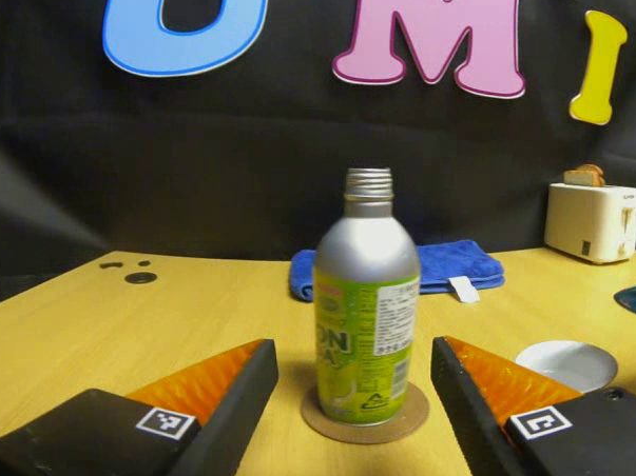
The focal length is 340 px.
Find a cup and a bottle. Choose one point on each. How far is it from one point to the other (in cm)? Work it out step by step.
Cup: at (566, 363), depth ≈ 21.2 cm
Bottle: at (367, 310), depth ≈ 17.3 cm
Offset across the image ≈ 20.2 cm
Depth offset = 21.2 − 17.3 = 3.9 cm
Straight-line distance = √(offset across the image² + depth offset²) = √(20.2² + 3.9²) = 20.6 cm
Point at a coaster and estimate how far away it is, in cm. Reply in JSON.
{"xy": [366, 434], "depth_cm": 17.9}
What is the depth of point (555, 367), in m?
0.215
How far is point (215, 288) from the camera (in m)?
0.436
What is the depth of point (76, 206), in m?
0.463
